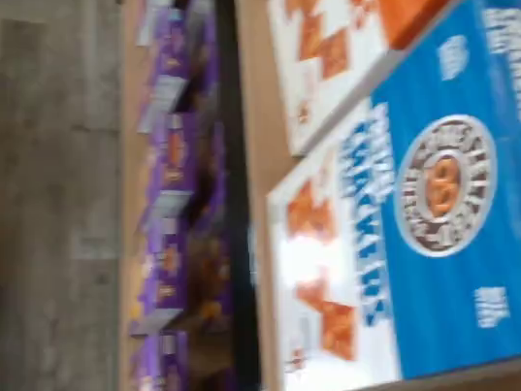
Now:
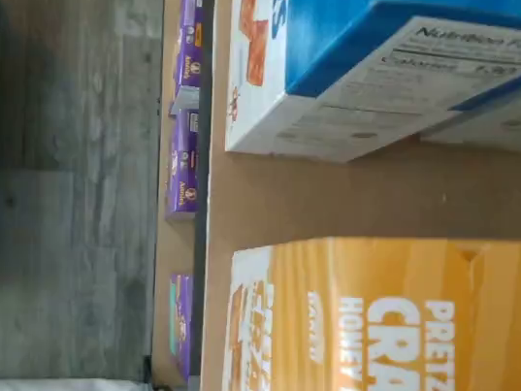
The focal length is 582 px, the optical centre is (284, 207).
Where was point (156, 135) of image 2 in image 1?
[113, 356]
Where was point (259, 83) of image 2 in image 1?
[348, 358]
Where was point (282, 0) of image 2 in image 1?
[379, 299]
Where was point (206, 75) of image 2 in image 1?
[242, 327]
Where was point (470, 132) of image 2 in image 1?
hidden
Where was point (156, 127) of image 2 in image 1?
[112, 348]
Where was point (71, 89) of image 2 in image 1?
[24, 320]
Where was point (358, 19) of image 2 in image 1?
[513, 352]
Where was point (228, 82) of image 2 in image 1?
[280, 341]
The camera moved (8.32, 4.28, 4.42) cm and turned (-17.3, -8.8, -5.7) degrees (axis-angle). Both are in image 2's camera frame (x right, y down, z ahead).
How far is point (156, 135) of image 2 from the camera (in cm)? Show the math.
Match in image 1: (113, 356)
Lens distortion: small
Without the rotation = (113, 356) rotated by (17.3, 8.8, 5.7) degrees = (206, 163)
Parallax in x = 206 - 156 = 50 px
Pixels from centre = 206 - 284 = -78 px
Depth = (focal length * move right - pixels from centre * move ahead) / parallax = (582 * 8.32 - (-78) * 4.42) / 50 = (4842.24 - (-344.76)) / 50 = 5187 / 50 = 103.7 cm
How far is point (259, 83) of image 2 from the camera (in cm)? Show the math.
Match in image 1: (348, 358)
Lens distortion: small
Without the rotation = (348, 358) rotated by (17.3, 8.8, 5.7) degrees = (431, 191)
Parallax in x = 431 - 259 = 172 px
Pixels from centre = 431 - 284 = 147 px
Depth = (focal length * move right - pixels from centre * move ahead) / parallax = (582 * 8.32 - 147 * 4.42) / 172 = (4842.24 - 649.74) / 172 = 4192.5 / 172 = 24.4 cm
